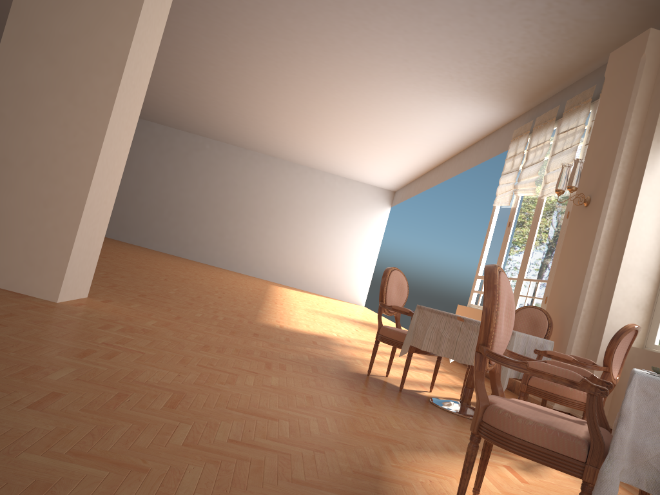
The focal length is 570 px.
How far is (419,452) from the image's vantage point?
9.15 feet

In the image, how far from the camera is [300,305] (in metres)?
11.2

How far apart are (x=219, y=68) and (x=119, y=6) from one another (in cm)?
705

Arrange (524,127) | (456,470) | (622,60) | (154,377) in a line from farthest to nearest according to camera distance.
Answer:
(524,127)
(622,60)
(154,377)
(456,470)

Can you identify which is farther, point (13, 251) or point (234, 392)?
point (13, 251)

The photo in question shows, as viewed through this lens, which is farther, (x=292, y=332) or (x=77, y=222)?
(x=292, y=332)

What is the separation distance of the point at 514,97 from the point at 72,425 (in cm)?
809

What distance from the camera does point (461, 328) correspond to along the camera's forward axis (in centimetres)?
398

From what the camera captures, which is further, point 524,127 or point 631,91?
point 524,127

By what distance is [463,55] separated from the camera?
299 inches

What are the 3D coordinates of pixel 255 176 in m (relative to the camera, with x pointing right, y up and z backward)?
(-2.46, 2.58, -18.87)

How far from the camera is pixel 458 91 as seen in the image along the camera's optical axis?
892cm

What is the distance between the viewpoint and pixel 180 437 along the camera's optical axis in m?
2.10

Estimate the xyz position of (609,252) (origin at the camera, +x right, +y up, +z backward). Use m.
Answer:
(2.34, 0.02, -4.78)

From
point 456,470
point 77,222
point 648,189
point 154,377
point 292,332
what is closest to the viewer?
point 456,470

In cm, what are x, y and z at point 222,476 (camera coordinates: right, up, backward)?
(-35, -72, -184)

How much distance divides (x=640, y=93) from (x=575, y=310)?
6.27ft

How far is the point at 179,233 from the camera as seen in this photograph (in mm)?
18634

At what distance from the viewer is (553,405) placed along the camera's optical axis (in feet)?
15.5

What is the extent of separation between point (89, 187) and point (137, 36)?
1205 millimetres

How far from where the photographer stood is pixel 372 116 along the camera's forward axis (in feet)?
37.6

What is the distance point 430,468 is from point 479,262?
668 cm

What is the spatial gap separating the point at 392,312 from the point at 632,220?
208 centimetres
